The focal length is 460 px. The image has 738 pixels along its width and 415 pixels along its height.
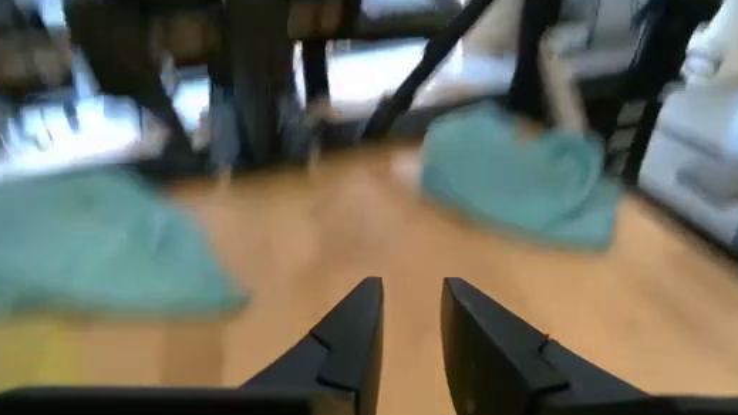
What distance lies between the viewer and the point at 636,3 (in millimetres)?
678

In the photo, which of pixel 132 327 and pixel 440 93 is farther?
pixel 440 93

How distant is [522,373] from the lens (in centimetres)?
6.1

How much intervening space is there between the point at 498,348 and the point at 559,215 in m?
0.396

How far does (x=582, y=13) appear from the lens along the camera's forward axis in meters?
0.685

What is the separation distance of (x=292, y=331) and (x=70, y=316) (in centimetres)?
19.1

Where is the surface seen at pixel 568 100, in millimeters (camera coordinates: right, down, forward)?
(254, -137, 588)

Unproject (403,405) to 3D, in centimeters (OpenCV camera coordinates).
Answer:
(2.3, 13.1, 30.0)

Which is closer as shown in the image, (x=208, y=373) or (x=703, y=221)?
(x=208, y=373)

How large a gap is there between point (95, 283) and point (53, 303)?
0.128 ft

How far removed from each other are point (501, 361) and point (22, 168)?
674 mm

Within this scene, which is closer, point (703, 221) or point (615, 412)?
point (615, 412)

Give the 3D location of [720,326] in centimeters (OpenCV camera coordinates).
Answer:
(26.5, 9.0, 34.0)

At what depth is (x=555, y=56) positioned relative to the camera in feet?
1.939

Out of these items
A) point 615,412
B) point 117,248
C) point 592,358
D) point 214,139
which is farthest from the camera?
point 214,139

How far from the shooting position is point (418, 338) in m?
0.345

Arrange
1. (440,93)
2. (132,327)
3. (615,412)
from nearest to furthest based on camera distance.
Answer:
1. (615,412)
2. (132,327)
3. (440,93)

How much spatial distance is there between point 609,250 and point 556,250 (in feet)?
0.153

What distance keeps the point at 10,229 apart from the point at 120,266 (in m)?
0.113

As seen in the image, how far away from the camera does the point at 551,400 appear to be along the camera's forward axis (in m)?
0.055

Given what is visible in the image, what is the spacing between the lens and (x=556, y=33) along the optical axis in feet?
1.952

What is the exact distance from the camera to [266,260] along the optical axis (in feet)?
1.405

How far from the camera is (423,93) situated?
0.684 meters
